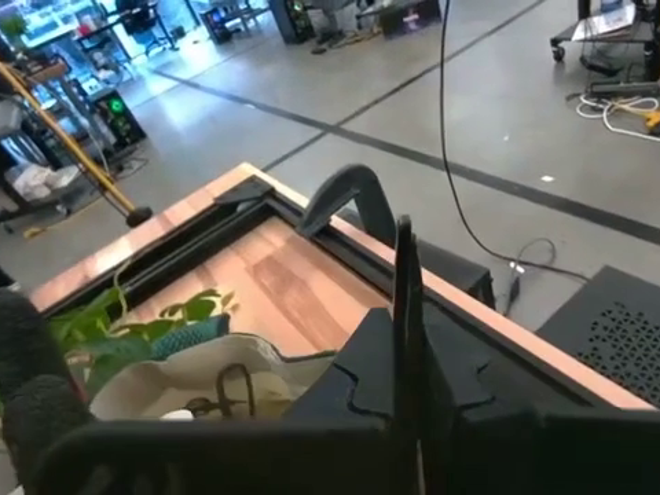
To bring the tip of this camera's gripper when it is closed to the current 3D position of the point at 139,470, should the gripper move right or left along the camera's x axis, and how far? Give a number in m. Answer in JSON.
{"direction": "left", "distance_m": 0.031}

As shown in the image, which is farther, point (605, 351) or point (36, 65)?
point (36, 65)

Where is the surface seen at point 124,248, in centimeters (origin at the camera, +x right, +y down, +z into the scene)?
(-26.4, 0.1, 58.7)

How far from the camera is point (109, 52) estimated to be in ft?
16.189

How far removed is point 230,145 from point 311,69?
1269 mm

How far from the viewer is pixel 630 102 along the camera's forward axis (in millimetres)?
1869

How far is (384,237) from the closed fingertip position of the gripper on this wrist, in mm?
369

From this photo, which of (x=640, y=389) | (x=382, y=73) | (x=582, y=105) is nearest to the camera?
(x=640, y=389)

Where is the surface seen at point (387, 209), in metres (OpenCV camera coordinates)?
(0.061, -0.040, 0.472)

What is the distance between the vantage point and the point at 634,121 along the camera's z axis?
1777 mm

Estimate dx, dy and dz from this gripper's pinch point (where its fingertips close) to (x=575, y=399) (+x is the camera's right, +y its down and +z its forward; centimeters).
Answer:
(11.4, 6.1, 11.9)

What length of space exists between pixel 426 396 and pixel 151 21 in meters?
5.954

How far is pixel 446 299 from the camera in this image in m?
0.309

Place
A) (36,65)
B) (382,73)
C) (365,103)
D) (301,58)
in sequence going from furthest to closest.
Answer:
(301,58) > (36,65) > (382,73) > (365,103)

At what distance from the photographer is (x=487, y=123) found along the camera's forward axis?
2.211 m

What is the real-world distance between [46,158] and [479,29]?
3504 mm

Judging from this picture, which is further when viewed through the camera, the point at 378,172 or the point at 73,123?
the point at 73,123

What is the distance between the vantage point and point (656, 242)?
1.299 m

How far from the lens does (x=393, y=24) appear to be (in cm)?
381.6

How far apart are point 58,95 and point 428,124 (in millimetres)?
3192

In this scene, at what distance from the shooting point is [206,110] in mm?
4158

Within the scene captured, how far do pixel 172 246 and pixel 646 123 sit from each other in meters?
1.950

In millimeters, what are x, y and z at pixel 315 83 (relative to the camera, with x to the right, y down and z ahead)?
(-111, -1337, 3644)

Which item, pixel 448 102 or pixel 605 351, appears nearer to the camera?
pixel 605 351

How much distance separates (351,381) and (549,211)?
5.608ft

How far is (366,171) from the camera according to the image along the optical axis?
17.47 inches

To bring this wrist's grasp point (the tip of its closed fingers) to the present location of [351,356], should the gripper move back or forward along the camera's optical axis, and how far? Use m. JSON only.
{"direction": "back", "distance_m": 0.032}
